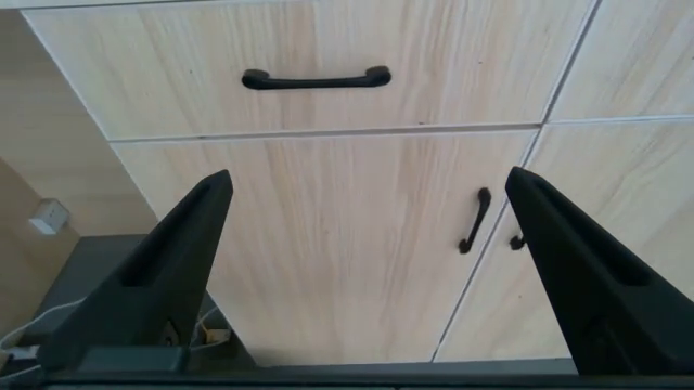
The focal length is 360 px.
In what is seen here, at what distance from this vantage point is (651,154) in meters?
0.449

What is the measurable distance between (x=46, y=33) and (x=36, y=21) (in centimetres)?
1.0

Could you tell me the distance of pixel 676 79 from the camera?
369mm

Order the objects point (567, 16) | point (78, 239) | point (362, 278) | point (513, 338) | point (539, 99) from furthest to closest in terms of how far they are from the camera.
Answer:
point (78, 239), point (513, 338), point (362, 278), point (539, 99), point (567, 16)

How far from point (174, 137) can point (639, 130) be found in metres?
0.530

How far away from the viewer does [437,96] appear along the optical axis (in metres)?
0.360

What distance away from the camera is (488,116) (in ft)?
1.259

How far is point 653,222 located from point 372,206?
437mm

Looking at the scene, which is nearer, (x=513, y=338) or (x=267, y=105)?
(x=267, y=105)

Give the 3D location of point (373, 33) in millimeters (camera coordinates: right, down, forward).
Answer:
(23, -138, 303)

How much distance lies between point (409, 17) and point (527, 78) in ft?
0.460

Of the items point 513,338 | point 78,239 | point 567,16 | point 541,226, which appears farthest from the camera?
point 78,239

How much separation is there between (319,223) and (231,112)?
0.219 m

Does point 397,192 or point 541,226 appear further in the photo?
point 397,192

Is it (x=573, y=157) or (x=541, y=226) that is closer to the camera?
(x=541, y=226)

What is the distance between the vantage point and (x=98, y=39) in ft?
0.963

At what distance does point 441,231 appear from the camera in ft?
1.789

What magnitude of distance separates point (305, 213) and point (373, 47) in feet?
0.854

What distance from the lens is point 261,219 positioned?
1.667ft

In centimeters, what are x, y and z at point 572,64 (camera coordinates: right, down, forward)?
(21.6, -12.5, 34.2)

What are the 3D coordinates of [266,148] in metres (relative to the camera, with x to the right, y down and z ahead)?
(-0.090, -0.051, 0.401)

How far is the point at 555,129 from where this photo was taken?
0.407m

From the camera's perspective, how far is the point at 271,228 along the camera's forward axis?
1.723ft
